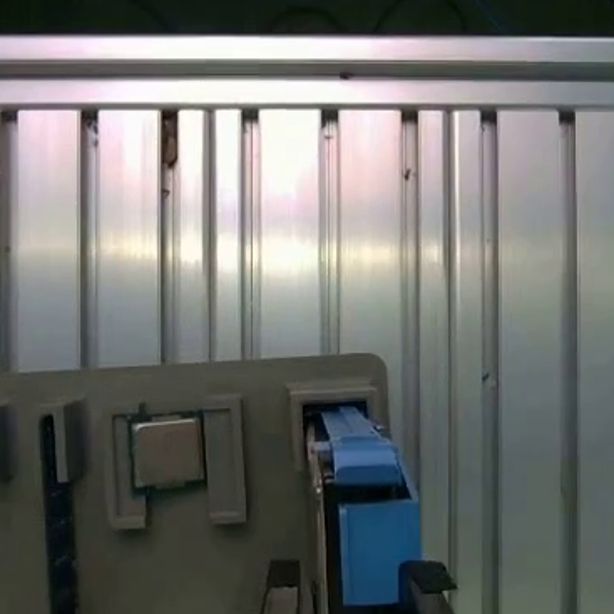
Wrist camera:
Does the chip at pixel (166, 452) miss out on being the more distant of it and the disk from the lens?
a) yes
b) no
b
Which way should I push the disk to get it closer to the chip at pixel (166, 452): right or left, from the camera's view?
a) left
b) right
a
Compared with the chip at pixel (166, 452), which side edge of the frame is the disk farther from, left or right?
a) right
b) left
b
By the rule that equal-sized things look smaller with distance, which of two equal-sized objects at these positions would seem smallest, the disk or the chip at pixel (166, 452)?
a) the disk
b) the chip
b
